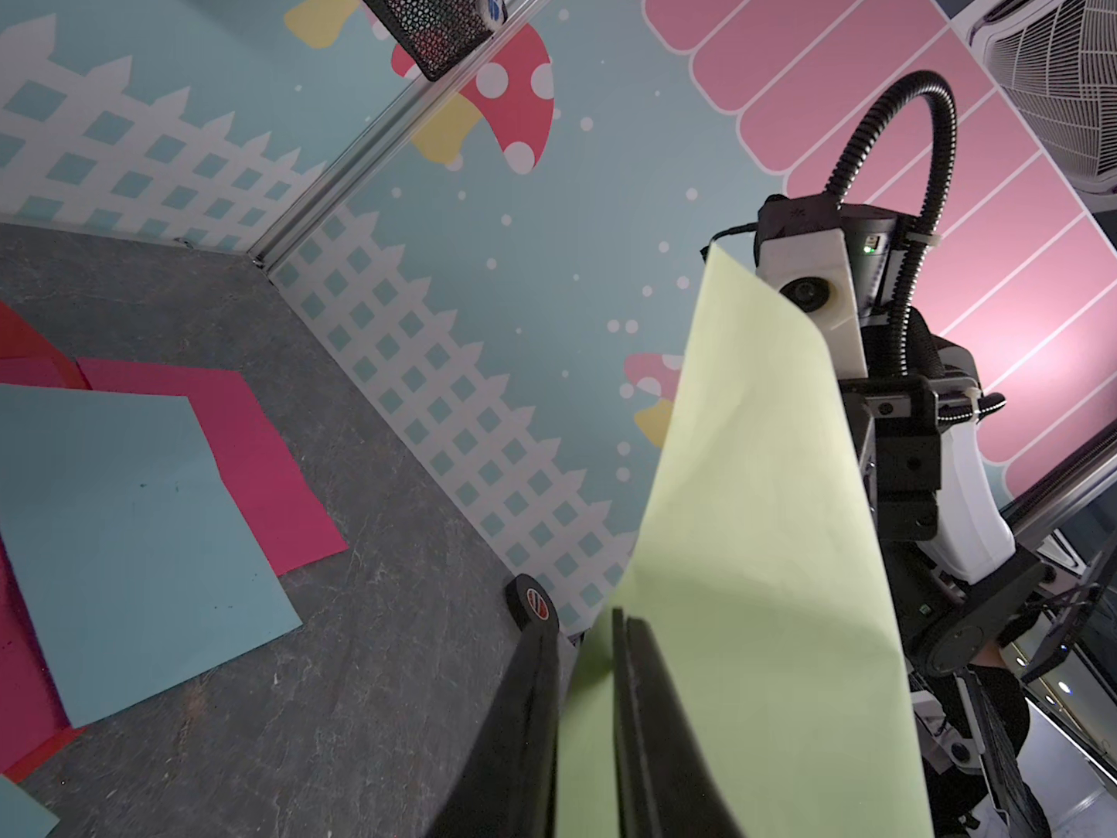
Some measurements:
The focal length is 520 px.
The 3D distance between the magenta sheet located at (294, 530) and the light blue sheet located at (150, 588) comes to 13.0cm.
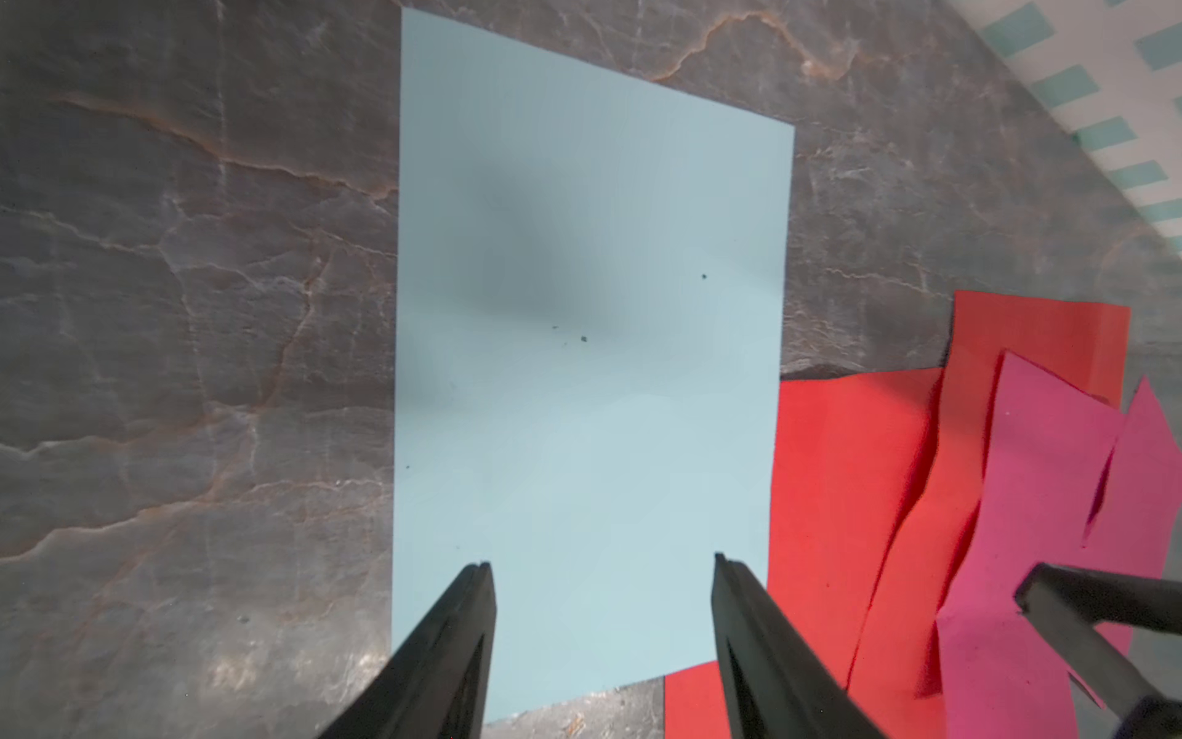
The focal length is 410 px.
The 3D distance between the light blue paper located at (593, 201) and the sheet located at (1073, 337) comes to 33.8cm.
